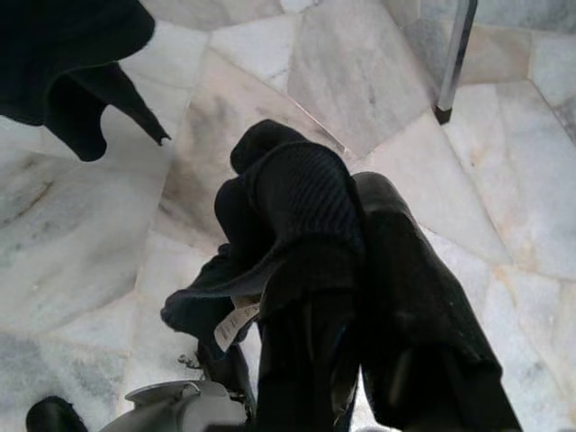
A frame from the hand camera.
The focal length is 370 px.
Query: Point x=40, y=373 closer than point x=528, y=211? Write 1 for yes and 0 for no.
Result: 1
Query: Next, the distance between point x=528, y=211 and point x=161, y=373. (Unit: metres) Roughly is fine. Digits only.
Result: 0.74
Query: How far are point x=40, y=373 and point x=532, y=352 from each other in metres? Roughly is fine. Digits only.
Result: 0.87
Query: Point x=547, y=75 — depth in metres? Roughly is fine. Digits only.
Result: 0.77
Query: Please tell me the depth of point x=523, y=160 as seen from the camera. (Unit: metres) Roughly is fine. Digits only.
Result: 0.72
